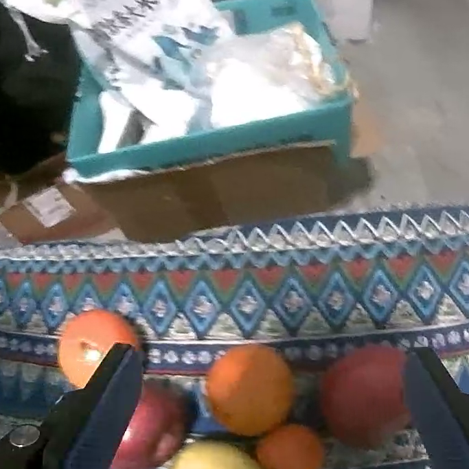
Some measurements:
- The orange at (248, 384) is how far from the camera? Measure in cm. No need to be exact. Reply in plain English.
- About 27cm.
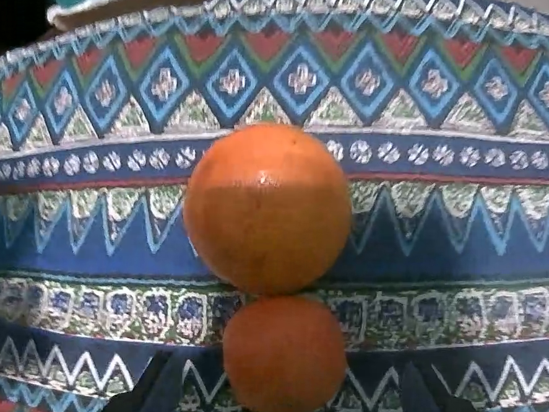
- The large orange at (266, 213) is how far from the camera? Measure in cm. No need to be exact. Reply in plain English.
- About 12cm.
